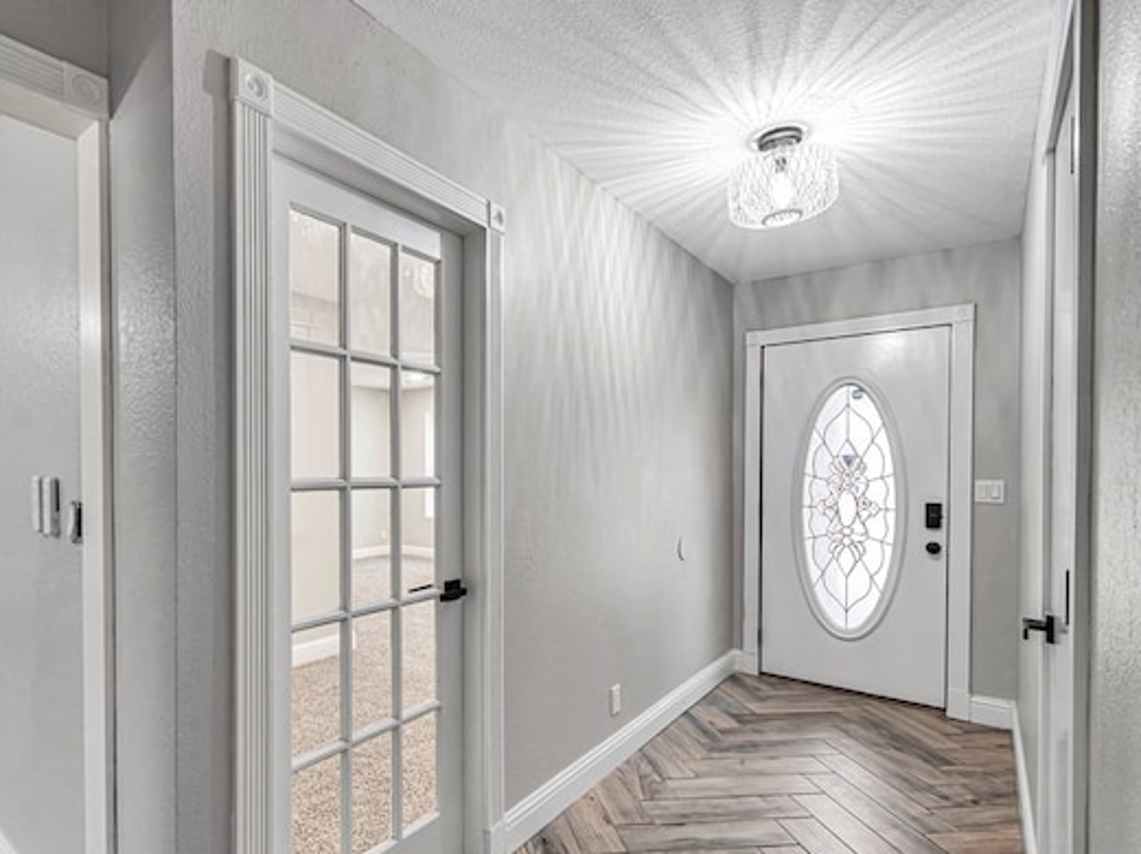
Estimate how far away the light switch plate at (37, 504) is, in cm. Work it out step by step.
Edges: (37, 475), (38, 532)
Actual span: about 15.5 cm
Apparent span = sqrt((38 - 37)^2 + (532 - 475)^2) = 57 px
Focal length: about 680 px
Distance = focal length * actual span / apparent span = 680 * 15.5 / 57 = 184.9 cm
